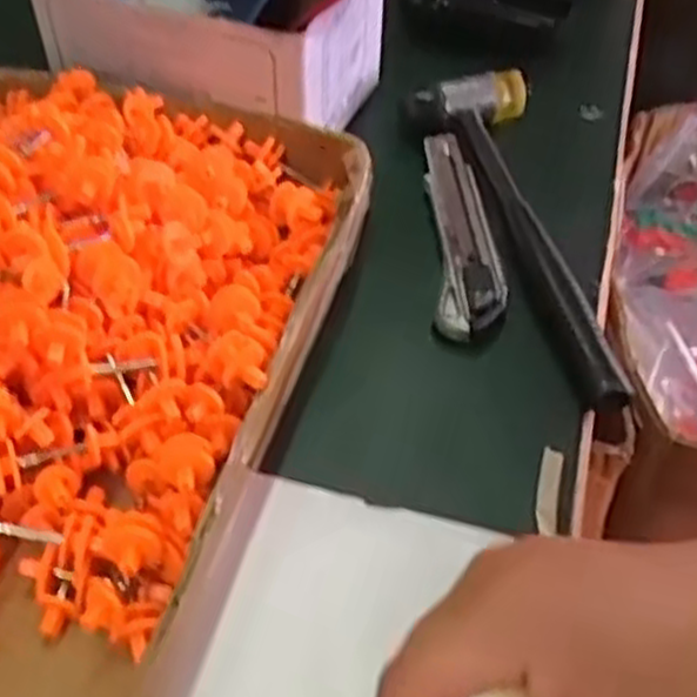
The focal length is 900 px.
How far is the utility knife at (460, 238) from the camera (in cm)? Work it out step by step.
Edges: (452, 134), (465, 344)
True size parallel to the image plane: about 11.5 cm
Size in the image = sqrt((465 - 452)^2 + (344 - 134)^2) = 210 px
Depth = focal length * true size / size in the image = 900 * 11.5 / 210 = 49.3 cm
